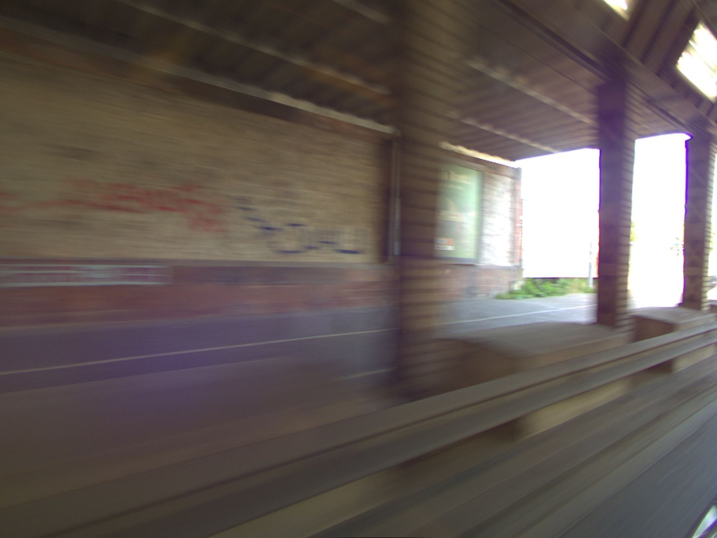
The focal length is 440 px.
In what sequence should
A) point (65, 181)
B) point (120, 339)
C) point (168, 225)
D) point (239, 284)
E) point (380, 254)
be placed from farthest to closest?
1. point (380, 254)
2. point (239, 284)
3. point (168, 225)
4. point (65, 181)
5. point (120, 339)

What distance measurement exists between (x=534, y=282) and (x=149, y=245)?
41.0 feet

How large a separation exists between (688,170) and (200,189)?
28.4ft

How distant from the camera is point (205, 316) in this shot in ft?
27.3

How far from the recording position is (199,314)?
27.2 feet

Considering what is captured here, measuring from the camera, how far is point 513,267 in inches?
564

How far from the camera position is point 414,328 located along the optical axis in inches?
311

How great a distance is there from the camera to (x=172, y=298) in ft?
26.3

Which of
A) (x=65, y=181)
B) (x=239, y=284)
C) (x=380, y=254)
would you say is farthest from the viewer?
(x=380, y=254)

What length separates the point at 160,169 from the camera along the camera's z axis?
791 cm

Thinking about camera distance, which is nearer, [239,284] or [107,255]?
[107,255]

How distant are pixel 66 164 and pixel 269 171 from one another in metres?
3.41

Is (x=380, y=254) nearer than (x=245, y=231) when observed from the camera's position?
No

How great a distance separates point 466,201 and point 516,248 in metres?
3.07

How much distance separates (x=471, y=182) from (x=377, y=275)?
432 centimetres

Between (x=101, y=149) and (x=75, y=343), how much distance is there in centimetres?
315

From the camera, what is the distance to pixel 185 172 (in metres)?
8.16

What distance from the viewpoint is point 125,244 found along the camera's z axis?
767cm

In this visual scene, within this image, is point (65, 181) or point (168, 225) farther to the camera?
point (168, 225)

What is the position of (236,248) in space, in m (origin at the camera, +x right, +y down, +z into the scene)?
(-2.36, -0.40, 8.81)

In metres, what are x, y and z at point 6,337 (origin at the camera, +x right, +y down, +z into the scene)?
(-4.69, 0.87, 6.21)

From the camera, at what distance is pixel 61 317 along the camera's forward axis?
23.1 feet

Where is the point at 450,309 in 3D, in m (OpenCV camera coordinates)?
(2.20, 0.93, 10.56)
